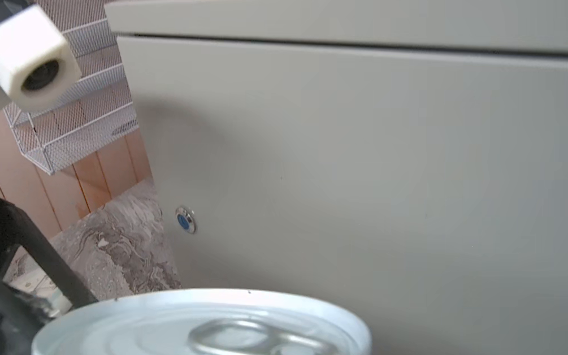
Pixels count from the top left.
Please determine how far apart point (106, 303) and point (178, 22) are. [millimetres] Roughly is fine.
Around 186 millimetres
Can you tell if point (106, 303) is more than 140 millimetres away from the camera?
No
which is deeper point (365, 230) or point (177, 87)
Point (177, 87)
